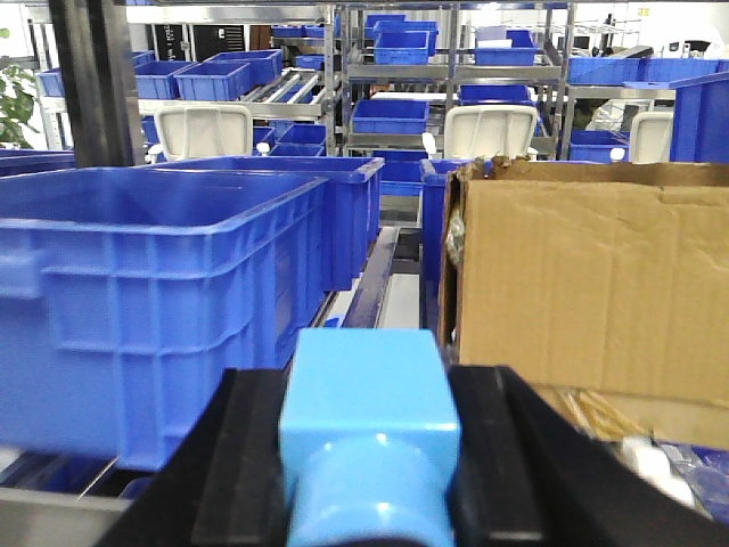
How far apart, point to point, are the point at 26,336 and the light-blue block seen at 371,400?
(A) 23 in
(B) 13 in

B

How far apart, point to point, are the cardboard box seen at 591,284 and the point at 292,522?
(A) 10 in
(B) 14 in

B

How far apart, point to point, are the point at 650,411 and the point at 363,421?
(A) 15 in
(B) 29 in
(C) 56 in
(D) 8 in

A

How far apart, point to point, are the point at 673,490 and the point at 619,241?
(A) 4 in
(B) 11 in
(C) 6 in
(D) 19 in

C

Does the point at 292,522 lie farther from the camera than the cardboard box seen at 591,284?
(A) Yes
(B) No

B

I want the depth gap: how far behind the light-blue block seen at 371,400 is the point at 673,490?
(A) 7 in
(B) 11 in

B

